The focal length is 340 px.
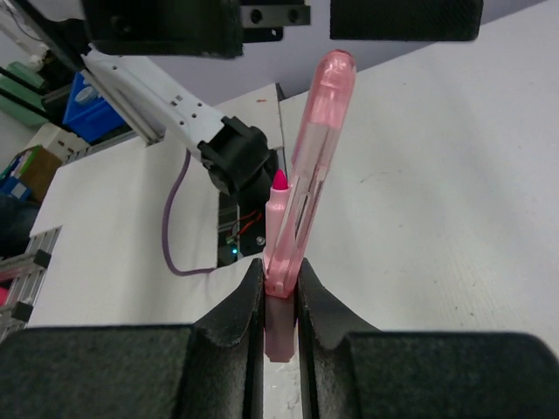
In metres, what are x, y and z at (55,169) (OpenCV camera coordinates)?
(-1.581, -0.309, 2.326)

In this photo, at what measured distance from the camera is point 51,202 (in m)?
0.80

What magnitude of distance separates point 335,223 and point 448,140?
205 mm

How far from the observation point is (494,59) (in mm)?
550

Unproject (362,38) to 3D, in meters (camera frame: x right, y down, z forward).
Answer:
(0.033, -0.076, 0.147)

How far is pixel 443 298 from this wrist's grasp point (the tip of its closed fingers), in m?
0.31

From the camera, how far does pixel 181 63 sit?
664 mm

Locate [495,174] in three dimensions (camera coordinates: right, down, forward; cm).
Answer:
(27.2, -5.3, 44.3)

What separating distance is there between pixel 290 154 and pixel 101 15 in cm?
48.9

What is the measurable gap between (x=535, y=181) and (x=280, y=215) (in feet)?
1.43

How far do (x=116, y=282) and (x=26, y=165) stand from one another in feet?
6.97

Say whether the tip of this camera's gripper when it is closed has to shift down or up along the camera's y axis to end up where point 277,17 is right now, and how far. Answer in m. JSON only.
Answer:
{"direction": "up", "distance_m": 0.111}

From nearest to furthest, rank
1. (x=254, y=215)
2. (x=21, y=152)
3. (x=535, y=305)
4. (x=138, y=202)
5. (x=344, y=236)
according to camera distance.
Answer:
(x=535, y=305) < (x=344, y=236) < (x=254, y=215) < (x=138, y=202) < (x=21, y=152)

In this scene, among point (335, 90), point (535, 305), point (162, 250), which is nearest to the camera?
point (335, 90)

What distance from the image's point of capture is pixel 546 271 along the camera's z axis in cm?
36.3

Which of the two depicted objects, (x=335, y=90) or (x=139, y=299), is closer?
(x=335, y=90)

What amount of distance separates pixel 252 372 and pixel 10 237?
1.30 m

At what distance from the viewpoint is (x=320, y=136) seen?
4.04 inches

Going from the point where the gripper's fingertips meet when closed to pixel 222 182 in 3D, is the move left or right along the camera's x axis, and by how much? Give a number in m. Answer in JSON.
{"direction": "left", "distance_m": 0.085}

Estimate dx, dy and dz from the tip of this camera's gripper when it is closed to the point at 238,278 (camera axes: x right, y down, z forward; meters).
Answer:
(-0.068, 0.074, 0.345)

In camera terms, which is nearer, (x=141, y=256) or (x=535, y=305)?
(x=535, y=305)

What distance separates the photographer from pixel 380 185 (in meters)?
0.50

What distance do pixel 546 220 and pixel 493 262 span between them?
79 millimetres

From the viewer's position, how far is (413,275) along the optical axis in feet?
1.35

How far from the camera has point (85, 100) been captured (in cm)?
99.9

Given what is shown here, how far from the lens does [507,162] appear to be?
17.54 inches

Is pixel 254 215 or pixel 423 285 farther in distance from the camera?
pixel 254 215
